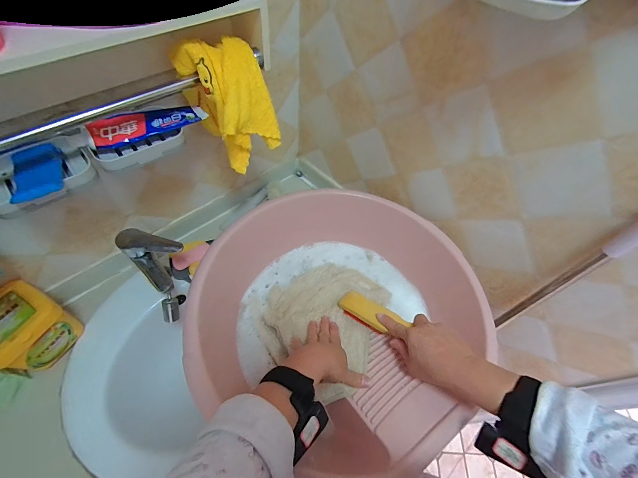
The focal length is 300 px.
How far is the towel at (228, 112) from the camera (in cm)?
46.3
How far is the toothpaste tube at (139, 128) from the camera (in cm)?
44.5
